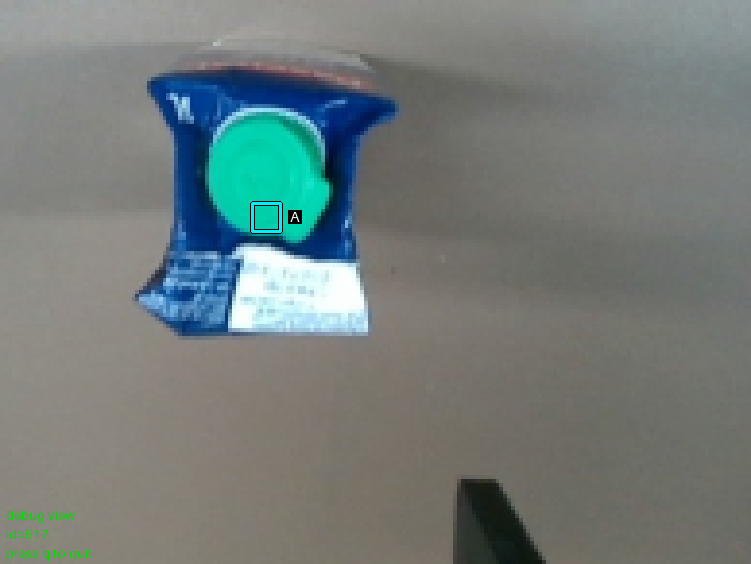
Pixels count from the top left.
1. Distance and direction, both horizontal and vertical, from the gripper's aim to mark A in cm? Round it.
right by 1, up by 6
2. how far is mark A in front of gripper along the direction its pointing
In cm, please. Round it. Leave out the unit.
6
